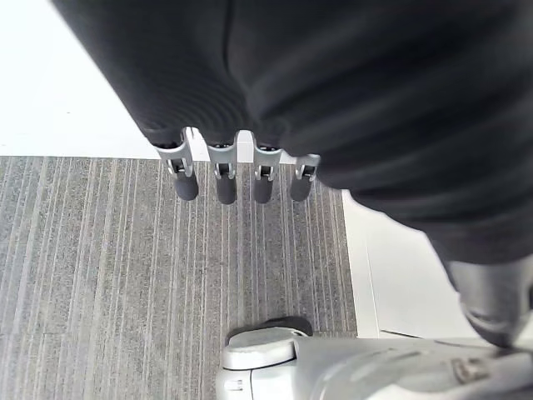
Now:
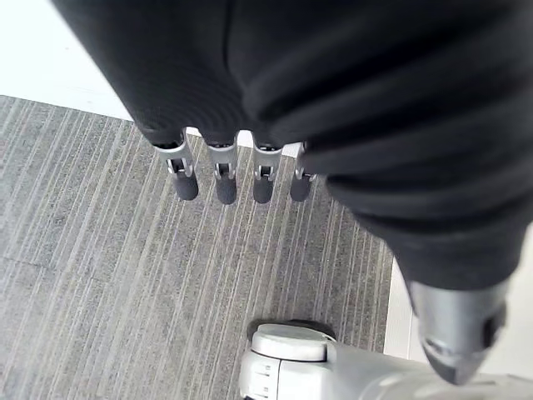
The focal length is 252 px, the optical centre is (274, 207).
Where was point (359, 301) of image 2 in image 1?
[325, 286]
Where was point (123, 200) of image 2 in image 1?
[62, 241]
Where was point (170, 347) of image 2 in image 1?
[148, 384]
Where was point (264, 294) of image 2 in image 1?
[235, 303]
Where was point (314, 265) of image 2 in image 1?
[277, 262]
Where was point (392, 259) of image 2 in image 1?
[346, 240]
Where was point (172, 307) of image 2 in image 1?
[142, 341]
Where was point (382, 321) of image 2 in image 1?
[350, 299]
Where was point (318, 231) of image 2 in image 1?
[275, 228]
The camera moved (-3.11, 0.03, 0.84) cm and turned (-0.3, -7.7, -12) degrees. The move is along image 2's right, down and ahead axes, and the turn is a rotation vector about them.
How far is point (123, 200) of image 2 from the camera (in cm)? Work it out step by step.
Same point in image 1: (62, 241)
Lens distortion: small
Corrected for the turn = (62, 241) rotated by (0.3, 7.7, 12) degrees = (112, 199)
Shift in x = 112 - 123 = -11 px
Pixels from centre = 112 - 274 = -162 px
Depth = (focal length * move right - pixels from centre * move ahead) / shift = (252 * (-3.11) - (-162) * 0.84) / (-11) = (-783.72 - (-136.08)) / (-11) = -647.64 / (-11) = 58.9 cm
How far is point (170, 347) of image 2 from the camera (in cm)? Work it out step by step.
Same point in image 1: (148, 384)
Lens distortion: small
Corrected for the turn = (148, 384) rotated by (0.3, 7.7, 12) degrees = (157, 346)
Shift in x = 157 - 170 = -13 px
Pixels from centre = 157 - 274 = -117 px
Depth = (focal length * move right - pixels from centre * move ahead) / shift = (252 * (-3.11) - (-117) * 0.84) / (-13) = (-783.72 - (-98.28)) / (-13) = -685.44 / (-13) = 52.7 cm
